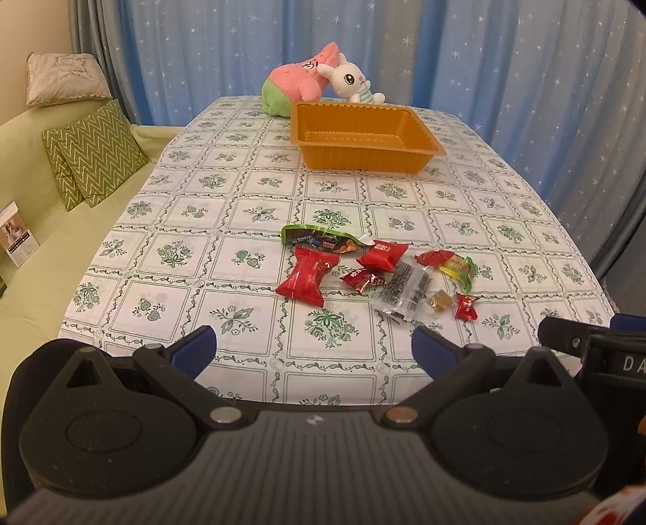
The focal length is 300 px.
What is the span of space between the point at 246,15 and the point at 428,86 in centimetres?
70.2

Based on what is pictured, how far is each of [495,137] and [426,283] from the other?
92.5cm

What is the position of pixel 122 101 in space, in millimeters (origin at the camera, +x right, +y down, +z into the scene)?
(-944, -757, 1119)

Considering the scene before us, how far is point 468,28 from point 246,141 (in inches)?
31.66

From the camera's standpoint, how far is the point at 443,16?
2.238 feet

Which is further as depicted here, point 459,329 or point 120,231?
point 120,231

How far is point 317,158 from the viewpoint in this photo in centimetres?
48.9

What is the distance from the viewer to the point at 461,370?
0.252 feet

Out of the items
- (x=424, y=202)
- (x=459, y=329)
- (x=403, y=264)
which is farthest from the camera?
(x=424, y=202)

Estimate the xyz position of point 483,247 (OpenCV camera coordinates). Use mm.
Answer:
(247, -11, 390)

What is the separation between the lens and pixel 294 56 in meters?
0.943

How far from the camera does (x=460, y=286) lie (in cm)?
34.0

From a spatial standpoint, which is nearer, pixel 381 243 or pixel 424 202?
pixel 381 243

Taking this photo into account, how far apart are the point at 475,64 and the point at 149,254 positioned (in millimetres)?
1051

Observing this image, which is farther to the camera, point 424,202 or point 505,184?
point 505,184

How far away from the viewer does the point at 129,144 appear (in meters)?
1.089

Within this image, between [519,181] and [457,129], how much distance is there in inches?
10.58

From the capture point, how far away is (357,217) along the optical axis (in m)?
0.426

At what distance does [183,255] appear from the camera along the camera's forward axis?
0.355m

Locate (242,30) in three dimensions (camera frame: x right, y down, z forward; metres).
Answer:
(-0.263, -0.823, 0.850)

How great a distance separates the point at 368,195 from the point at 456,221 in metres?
0.145

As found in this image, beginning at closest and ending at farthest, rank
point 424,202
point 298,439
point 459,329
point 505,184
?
point 298,439, point 459,329, point 424,202, point 505,184

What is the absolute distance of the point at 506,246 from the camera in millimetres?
395
